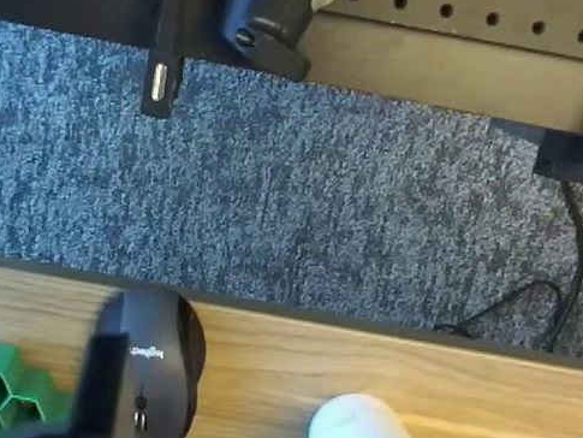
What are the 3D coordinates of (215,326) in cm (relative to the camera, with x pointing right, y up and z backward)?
(-4.8, -6.8, -54.8)

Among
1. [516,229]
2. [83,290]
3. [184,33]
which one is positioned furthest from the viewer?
[516,229]

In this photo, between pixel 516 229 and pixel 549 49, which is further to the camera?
pixel 516 229

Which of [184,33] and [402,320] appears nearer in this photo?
[184,33]

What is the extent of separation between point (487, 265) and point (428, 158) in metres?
0.202

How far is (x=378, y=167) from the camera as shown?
51.07 inches

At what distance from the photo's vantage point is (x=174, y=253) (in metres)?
1.323

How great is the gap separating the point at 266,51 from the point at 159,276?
0.913m

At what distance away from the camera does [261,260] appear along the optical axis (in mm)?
1340

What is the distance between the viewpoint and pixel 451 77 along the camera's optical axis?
51.0 cm

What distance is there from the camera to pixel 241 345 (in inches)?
21.76

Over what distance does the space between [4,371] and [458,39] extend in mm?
324

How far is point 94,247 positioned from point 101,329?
798 mm

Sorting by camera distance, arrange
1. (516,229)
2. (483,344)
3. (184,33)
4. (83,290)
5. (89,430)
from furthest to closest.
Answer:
(516,229), (483,344), (83,290), (184,33), (89,430)

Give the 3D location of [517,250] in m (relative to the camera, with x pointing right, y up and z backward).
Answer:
(0.337, -0.050, -1.360)

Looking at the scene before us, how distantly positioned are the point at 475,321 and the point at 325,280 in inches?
9.81

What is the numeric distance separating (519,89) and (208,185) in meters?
0.816

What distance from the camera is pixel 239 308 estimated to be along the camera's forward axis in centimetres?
54.8

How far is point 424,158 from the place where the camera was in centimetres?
129.1

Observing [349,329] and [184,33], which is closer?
[184,33]

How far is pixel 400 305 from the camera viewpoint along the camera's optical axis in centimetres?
138.7

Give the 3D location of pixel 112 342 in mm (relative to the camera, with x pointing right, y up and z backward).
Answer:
(-31, -21, -147)

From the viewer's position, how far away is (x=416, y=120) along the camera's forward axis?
4.163 ft
